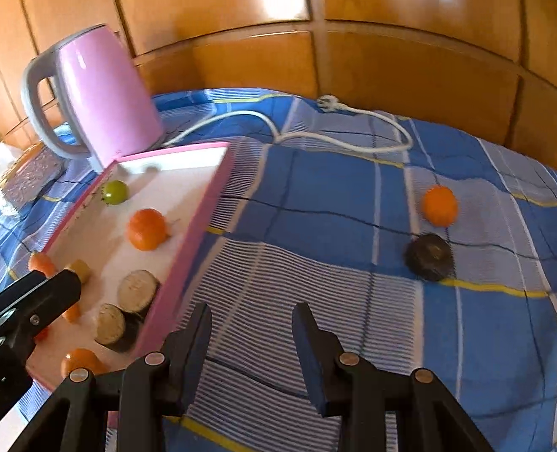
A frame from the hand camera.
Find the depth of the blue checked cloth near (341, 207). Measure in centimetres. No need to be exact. 24 cm, roughly.
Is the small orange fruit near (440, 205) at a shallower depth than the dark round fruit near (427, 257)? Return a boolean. False
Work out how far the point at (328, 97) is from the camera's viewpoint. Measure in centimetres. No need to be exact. I'd estimate 39 cm.
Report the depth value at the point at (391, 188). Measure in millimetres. About 253 mm from the camera.
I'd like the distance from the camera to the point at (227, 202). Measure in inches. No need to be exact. 10 in, roughly.
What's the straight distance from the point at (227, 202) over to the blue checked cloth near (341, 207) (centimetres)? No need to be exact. approx 11 cm
